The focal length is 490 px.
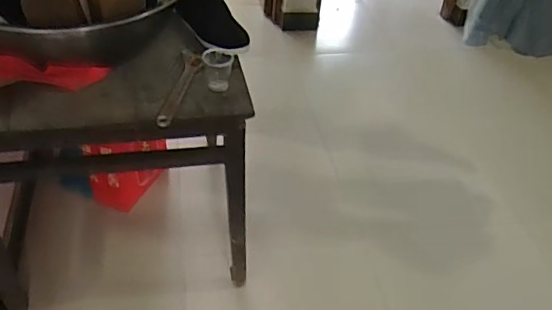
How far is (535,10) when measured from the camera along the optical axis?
1.127 metres

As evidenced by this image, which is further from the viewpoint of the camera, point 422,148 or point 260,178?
point 422,148

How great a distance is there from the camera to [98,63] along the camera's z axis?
1067 millimetres

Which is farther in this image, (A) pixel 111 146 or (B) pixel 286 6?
(B) pixel 286 6

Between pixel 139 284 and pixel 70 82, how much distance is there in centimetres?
64.0

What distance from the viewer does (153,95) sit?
104.1cm

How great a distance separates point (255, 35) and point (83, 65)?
5.121 ft

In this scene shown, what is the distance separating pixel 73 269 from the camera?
1396 mm

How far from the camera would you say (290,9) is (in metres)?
2.490

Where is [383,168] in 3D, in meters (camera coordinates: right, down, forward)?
(0.426, 0.052, 1.934)

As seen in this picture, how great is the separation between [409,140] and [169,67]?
1086 mm

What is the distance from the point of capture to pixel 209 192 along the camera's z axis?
1.703 metres

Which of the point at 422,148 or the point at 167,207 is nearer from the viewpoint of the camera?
the point at 167,207

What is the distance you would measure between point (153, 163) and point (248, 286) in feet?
1.691

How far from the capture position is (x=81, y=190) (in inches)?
64.15

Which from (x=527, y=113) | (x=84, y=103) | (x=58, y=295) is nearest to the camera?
(x=84, y=103)

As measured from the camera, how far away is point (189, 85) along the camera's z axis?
108.3 centimetres

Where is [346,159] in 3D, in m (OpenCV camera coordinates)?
(0.282, 0.018, 1.945)

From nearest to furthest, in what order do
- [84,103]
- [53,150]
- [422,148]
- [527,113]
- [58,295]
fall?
[84,103] < [58,295] < [53,150] < [422,148] < [527,113]

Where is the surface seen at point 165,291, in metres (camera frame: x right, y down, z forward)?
(-0.316, 0.391, 1.389)

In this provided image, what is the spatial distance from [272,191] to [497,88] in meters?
1.299

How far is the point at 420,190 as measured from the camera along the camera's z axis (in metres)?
1.932

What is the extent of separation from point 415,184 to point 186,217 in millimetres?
914
